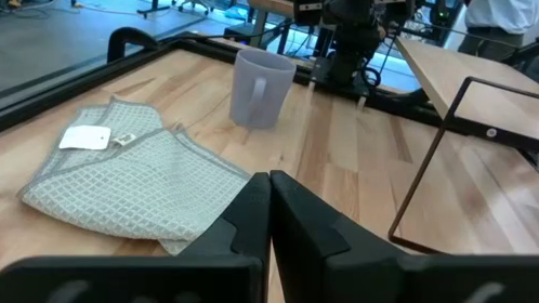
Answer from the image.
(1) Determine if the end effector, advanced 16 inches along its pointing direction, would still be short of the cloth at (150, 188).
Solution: No
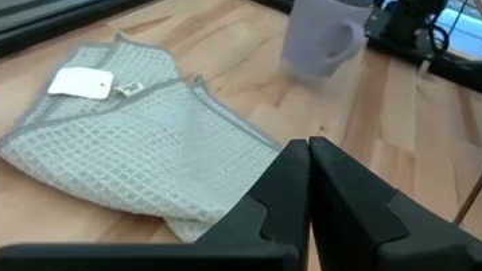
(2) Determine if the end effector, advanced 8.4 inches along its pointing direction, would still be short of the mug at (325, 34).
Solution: Yes
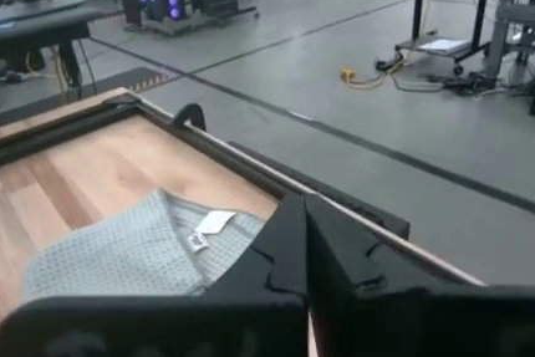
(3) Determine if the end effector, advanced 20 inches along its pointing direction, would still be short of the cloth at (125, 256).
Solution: No
